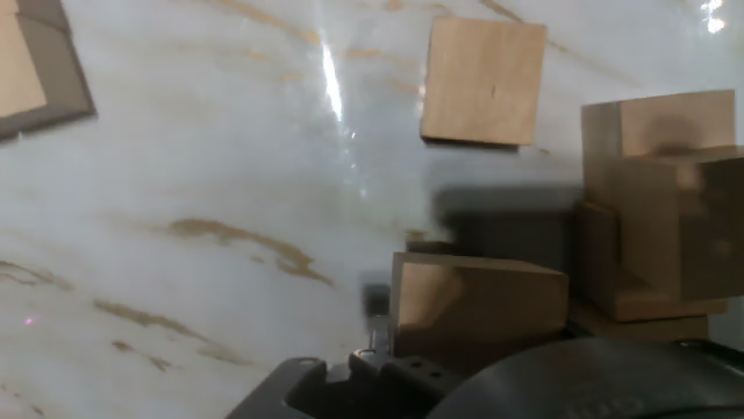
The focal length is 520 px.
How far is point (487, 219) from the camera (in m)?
0.339
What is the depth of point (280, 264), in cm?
34.1
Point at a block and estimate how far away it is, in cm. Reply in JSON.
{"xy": [484, 52], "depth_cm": 26.7}
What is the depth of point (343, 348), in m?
0.349
